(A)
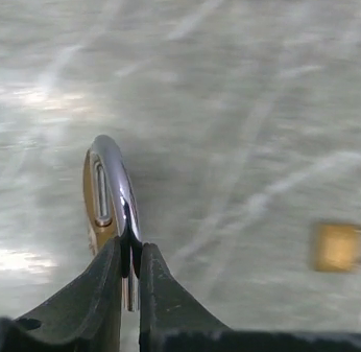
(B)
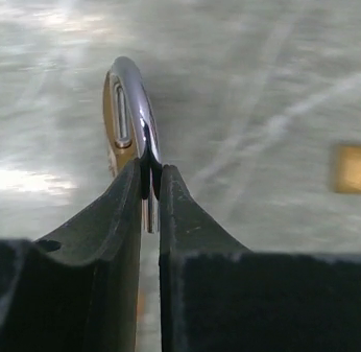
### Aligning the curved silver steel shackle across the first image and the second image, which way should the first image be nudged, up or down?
up

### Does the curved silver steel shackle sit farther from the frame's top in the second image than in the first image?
no

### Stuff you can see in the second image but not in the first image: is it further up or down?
down

